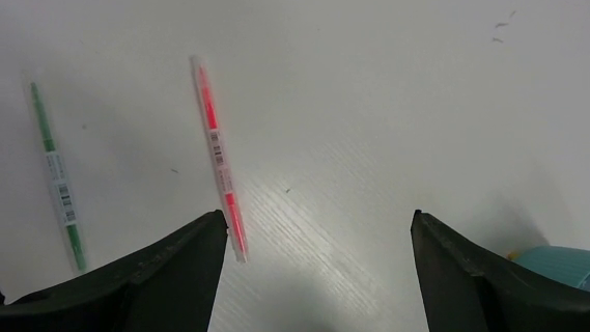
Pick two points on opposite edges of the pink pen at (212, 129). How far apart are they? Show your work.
Actual size ≈ 15.3 cm
Endpoints: (195, 57), (243, 261)
Apparent size = sqrt((243 - 195)^2 + (261 - 57)^2) = 210 px
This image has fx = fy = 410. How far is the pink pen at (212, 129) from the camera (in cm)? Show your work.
Distance from the camera = focal length * actual size / apparent size = 410 * 15.3 / 210 = 29.9 cm
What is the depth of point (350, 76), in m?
0.338
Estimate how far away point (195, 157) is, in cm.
29.0
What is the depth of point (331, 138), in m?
0.331
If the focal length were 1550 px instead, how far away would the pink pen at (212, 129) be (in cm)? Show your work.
Distance from the camera = focal length * actual size / apparent size = 1550 * 15.3 / 210 = 112.9 cm
